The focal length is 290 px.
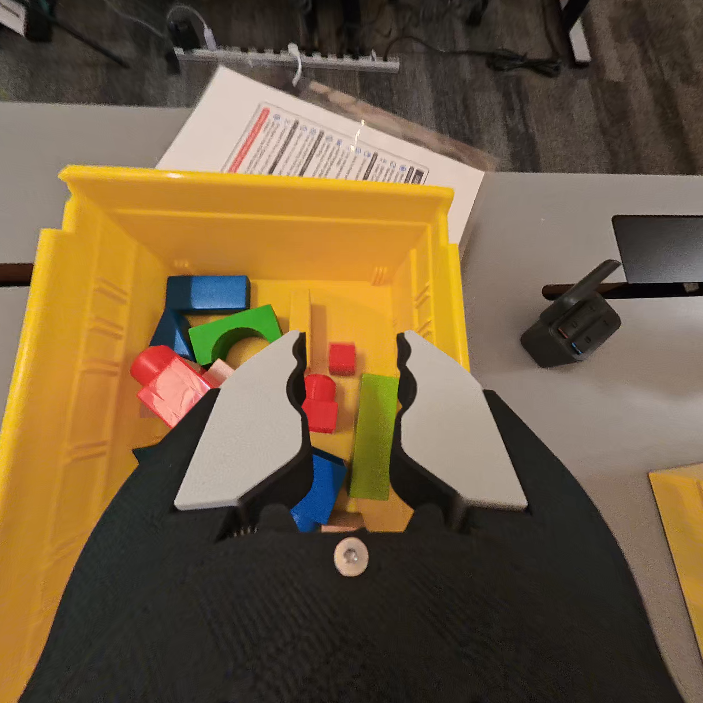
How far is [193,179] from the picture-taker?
0.157 metres

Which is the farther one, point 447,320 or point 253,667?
point 447,320

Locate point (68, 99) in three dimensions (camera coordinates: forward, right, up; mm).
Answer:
(1090, -1045, 930)

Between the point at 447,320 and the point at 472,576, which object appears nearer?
the point at 472,576

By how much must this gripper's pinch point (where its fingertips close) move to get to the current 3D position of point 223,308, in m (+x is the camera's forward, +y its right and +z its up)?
(0.086, -0.101, 0.026)

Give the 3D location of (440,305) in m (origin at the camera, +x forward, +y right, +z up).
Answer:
(0.173, 0.052, 0.027)

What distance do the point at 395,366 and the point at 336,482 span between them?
0.103 m

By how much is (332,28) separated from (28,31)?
114.8 cm

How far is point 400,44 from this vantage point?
50.36 inches

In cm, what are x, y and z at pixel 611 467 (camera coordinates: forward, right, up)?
(32.2, 28.4, -12.7)

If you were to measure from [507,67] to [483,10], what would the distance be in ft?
0.879

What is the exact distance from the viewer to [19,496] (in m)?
0.126

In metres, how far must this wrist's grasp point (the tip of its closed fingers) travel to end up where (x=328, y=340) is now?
0.106

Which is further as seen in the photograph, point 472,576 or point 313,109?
point 313,109

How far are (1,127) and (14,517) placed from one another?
1.130 ft

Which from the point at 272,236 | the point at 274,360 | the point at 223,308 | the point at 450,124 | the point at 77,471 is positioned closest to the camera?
the point at 274,360

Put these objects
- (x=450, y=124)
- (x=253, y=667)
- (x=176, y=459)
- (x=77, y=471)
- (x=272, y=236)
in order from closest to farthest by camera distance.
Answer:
(x=253, y=667)
(x=176, y=459)
(x=77, y=471)
(x=272, y=236)
(x=450, y=124)

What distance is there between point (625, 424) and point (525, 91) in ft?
5.310

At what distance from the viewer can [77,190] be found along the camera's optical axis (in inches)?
6.17

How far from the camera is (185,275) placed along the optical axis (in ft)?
0.776

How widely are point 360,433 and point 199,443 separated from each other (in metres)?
0.156

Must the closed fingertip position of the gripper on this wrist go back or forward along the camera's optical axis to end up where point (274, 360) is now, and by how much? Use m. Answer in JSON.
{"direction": "back", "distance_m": 0.039}

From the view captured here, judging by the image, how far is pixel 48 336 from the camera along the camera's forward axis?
5.51 inches

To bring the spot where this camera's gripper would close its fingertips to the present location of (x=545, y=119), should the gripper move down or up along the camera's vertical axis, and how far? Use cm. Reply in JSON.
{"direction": "up", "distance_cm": 99.6}

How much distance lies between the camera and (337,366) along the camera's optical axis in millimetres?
226

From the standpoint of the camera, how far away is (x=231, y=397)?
0.089m

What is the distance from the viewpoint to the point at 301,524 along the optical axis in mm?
192
